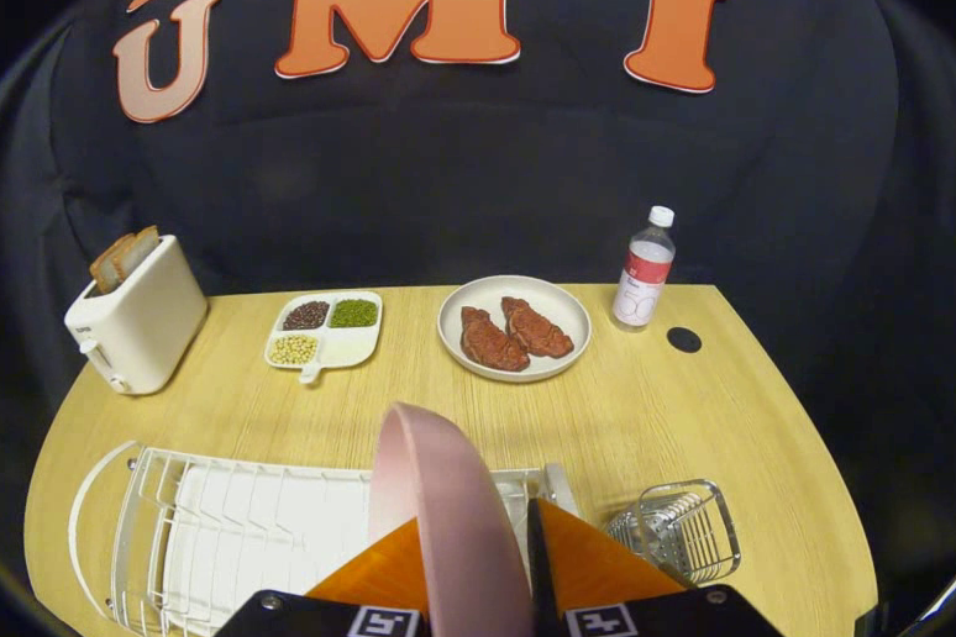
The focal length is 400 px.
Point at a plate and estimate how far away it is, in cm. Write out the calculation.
Pixel: (482, 295)
Endpoints: (437, 328), (591, 328)
Size in the image = 591 − 437 = 154 px
Physical size ≈ 18.7 cm
Depth = focal length × physical size / size in the image = 400 × 18.7 / 154 = 48.6 cm
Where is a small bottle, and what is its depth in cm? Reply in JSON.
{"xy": [652, 252], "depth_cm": 43.6}
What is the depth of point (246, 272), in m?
0.632
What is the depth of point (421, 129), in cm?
46.6
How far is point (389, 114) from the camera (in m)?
0.446
